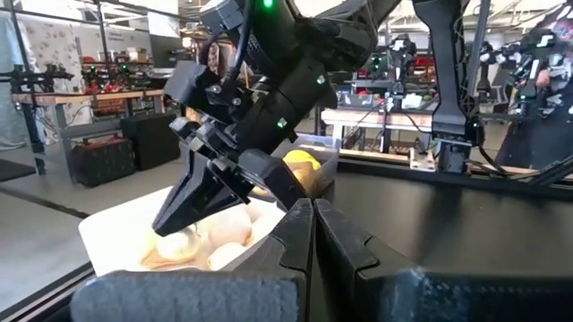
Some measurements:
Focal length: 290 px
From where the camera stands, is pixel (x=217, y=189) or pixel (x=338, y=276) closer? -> Pixel (x=338, y=276) is closer to the camera.
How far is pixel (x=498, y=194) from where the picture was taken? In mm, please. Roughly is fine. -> Its depth is about 534 mm.
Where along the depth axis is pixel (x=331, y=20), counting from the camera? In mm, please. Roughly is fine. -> Pixel (x=331, y=20) sits about 270 mm away.
